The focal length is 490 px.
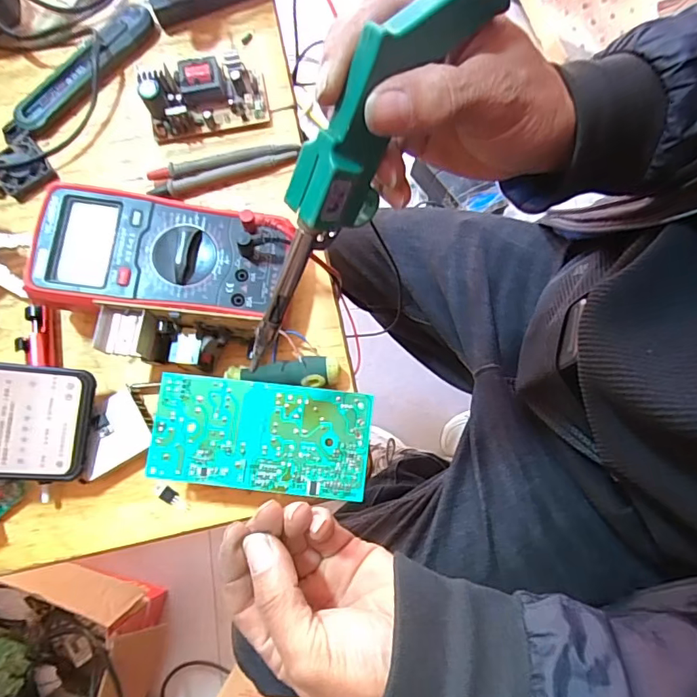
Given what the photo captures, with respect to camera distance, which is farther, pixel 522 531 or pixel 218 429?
pixel 522 531

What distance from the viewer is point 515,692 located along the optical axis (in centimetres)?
22.8

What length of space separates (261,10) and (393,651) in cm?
50.5

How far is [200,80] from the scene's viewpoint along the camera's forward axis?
0.411 metres

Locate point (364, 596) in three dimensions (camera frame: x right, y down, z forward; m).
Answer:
(0.010, 0.139, 0.272)

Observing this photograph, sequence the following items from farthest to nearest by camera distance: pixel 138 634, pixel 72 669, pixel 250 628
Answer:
pixel 72 669
pixel 138 634
pixel 250 628

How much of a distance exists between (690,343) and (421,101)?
0.681 feet

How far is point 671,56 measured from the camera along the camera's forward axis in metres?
0.266

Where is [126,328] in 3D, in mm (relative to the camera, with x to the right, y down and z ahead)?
(-152, -14, 345)

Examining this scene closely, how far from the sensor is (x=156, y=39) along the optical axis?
451 mm

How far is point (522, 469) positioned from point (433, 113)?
0.350 metres

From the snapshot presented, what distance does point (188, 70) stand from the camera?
16.17 inches

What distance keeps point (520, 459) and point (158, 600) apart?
696 millimetres

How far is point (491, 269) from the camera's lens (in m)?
0.556

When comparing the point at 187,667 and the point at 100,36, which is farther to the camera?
the point at 187,667

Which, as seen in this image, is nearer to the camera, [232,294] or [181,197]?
[232,294]

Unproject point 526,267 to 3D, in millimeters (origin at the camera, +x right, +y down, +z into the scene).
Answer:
(202, -91, 550)

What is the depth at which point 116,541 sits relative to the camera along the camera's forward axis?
0.365m

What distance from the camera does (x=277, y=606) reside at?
0.772 feet

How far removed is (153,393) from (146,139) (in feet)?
0.712

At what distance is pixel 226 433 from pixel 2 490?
0.172m

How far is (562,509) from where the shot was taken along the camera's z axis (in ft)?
1.415

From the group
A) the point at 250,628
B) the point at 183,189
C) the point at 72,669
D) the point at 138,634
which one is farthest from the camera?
the point at 72,669
